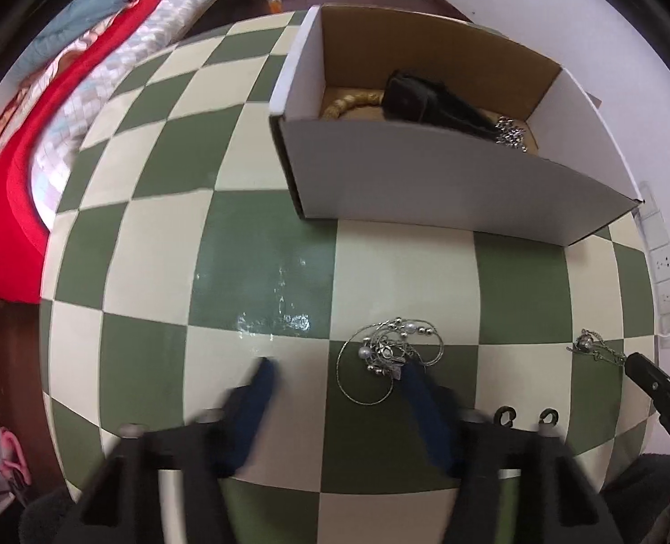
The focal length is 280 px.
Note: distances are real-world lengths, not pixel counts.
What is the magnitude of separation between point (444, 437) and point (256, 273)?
0.11 meters

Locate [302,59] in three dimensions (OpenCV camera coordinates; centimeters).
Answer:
(-1.4, -9.3, 9.4)

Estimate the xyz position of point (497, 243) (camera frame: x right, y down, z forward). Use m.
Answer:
(0.094, -0.018, 0.141)

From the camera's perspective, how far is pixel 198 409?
4.70 inches

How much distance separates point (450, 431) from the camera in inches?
2.73

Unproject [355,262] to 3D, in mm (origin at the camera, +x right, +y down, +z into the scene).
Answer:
(10, -5, 139)

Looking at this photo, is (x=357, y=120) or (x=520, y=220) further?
(x=520, y=220)

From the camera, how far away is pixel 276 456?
0.370 ft

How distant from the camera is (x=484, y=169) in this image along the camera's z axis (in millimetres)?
90

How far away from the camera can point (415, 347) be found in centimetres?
12.7

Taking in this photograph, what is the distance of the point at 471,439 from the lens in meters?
0.07

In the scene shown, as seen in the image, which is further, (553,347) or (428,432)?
(553,347)

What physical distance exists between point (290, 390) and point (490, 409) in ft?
0.35

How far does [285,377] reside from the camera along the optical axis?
12.4 centimetres

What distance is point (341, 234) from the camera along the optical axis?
143mm

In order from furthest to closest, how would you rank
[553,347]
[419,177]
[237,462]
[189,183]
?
[189,183], [553,347], [419,177], [237,462]

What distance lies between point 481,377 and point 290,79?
0.524ft

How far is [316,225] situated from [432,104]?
9.8 cm

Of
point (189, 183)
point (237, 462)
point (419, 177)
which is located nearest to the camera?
point (237, 462)

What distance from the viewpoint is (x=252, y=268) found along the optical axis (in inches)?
5.48

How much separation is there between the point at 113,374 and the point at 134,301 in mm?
51

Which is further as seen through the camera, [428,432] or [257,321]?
[257,321]

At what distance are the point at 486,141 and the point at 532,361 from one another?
0.399 feet
